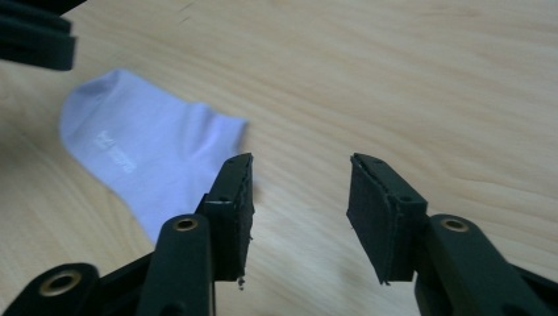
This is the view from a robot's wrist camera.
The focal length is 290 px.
Report the depth value at the point at (271, 200). Reply in plain English.
Answer: The z-distance from the camera to the point at (271, 200) is 6.5 inches.
Compute the depth of the point at (421, 99) in camera coordinates. Reply in plain English.
Answer: From the viewpoint of this photo, the point at (421, 99) is 7.5 inches away.
how far away is the point at (229, 133) from the point at (512, 107)
Reply in plain English.
Answer: The straight-line distance between the point at (512, 107) and the point at (229, 133) is 7.0 inches.
Estimate depth: the point at (546, 154). Reply in plain English.
Answer: The point at (546, 154) is at a depth of 6.1 inches.
How far does the camera sit from the point at (512, 107)? Reply in plain English.
Answer: The scene depth at the point at (512, 107) is 6.9 inches.
how far away is the point at (445, 149) from the camera in this shot
Reply in plain English.
Answer: The camera sees the point at (445, 149) at a depth of 6.6 inches.
Estimate the camera's range to the point at (229, 133). Reply in plain English.
Answer: The point at (229, 133) is at a depth of 7.3 inches.
Distance of the point at (546, 154) relative to the point at (445, 149)? Reply in plain English.
Answer: Taking depth into account, the point at (445, 149) and the point at (546, 154) are 2.0 inches apart.
